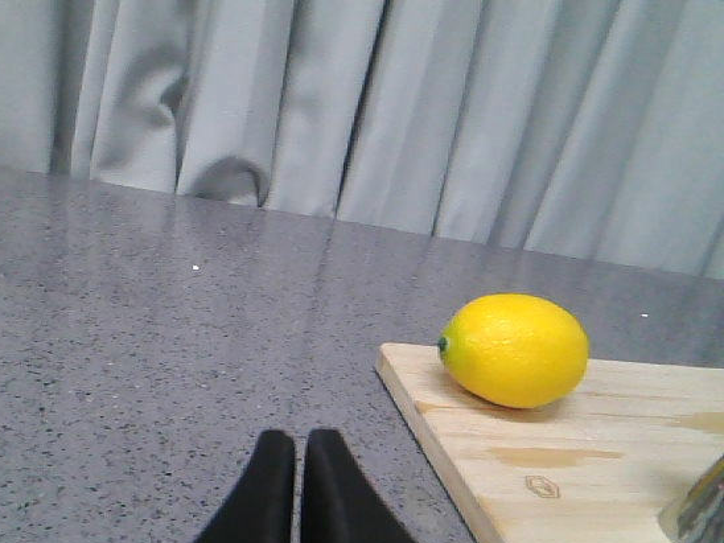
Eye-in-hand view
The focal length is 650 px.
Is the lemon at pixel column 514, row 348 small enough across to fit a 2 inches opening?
no
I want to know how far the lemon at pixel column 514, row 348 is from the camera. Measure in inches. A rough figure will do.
14
